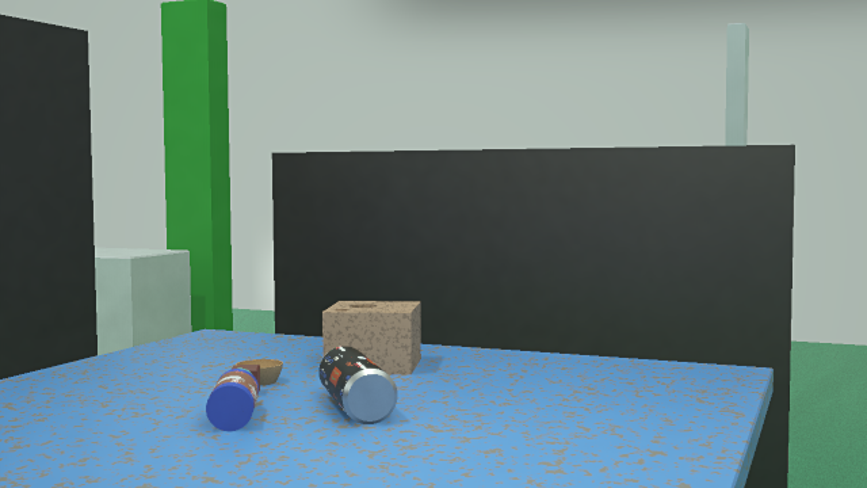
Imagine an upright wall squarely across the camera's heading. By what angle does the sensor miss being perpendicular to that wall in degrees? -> 86
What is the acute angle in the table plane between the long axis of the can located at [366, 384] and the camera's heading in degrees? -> 17
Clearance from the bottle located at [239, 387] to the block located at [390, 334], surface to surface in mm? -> 154
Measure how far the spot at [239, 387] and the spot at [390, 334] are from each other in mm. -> 277
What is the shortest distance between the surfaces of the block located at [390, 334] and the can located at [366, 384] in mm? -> 98
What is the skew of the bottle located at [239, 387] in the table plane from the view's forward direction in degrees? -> 6
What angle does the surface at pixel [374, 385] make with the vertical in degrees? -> 0
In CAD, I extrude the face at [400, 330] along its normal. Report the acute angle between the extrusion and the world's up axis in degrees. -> 90
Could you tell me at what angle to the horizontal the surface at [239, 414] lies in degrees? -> 90
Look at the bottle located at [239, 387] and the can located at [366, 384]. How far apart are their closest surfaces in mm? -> 67
